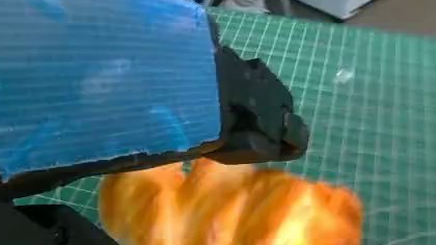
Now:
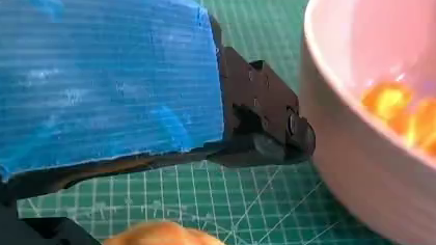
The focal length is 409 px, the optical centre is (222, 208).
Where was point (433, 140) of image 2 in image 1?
out of view
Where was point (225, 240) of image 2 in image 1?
out of view
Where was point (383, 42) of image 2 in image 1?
out of view
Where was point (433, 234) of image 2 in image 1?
out of view
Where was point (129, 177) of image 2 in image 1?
out of view
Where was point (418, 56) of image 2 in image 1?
out of view
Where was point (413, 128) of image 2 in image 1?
out of view
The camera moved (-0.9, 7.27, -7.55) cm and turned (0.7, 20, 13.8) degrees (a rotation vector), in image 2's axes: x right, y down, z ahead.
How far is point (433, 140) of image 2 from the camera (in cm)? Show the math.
In image 1: out of view, so can't triangulate
Depth by eye ~ 23.3 cm
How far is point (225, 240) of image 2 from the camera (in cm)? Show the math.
In image 1: out of view, so can't triangulate
Depth by eye ~ 22.4 cm
